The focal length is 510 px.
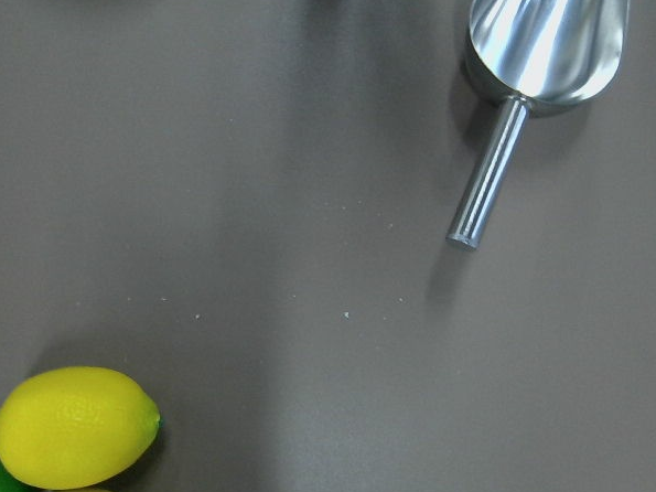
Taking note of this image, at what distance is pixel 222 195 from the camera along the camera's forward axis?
0.337 m

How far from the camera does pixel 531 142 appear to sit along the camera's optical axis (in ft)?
1.122

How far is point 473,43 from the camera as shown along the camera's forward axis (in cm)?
29.8

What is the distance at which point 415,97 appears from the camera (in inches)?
13.48

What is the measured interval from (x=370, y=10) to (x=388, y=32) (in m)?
0.019

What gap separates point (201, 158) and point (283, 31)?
0.101 m

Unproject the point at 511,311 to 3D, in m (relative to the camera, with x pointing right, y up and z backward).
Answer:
(0.122, -0.044, -0.338)

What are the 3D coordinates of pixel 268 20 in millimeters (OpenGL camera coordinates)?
(-40, 151, -343)

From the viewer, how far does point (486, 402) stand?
13.24 inches

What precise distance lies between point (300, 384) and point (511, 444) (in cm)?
14.5

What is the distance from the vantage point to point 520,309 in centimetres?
33.9

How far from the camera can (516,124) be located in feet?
0.965

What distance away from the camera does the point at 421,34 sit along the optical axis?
1.130 ft

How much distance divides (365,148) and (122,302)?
0.189 metres

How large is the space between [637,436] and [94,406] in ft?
1.124

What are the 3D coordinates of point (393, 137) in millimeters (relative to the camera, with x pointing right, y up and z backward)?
(43, 73, -341)

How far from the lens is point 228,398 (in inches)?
13.12

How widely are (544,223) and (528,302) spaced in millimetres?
54
